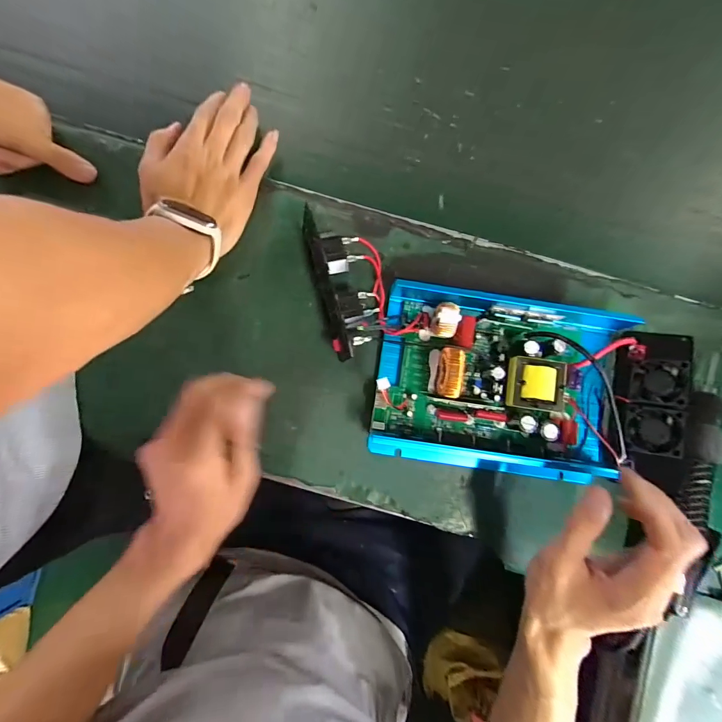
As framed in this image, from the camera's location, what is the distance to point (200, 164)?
34.1cm

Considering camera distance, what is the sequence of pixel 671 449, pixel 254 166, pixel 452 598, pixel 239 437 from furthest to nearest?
pixel 452 598 → pixel 254 166 → pixel 671 449 → pixel 239 437

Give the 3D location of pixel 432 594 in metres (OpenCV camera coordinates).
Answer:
(0.187, 0.611, 0.983)

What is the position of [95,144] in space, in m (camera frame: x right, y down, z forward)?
(-0.270, -0.220, 0.383)

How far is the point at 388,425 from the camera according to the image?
0.343 metres

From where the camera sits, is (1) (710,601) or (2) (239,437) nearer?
(2) (239,437)

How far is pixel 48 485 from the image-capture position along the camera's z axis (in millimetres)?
328

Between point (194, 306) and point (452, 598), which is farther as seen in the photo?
point (452, 598)

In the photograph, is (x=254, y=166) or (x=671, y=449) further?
(x=254, y=166)

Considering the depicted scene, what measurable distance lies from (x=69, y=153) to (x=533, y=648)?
60.4cm

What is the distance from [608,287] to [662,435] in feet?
0.476

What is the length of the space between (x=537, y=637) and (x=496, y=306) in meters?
0.266

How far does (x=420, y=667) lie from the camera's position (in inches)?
37.76

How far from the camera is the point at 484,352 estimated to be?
13.88 inches

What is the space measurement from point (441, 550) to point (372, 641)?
2.089 ft

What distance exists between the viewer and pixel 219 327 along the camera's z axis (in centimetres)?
37.2

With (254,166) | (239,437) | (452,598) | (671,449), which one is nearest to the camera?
(239,437)

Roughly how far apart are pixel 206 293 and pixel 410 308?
19.8 centimetres

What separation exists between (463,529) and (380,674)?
0.195 meters

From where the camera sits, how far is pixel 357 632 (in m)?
0.412

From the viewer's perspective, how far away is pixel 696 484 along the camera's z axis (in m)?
0.324

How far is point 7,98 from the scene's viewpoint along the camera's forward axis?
33.5 centimetres

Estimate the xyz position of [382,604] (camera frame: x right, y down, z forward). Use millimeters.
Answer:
(27, 309, 477)
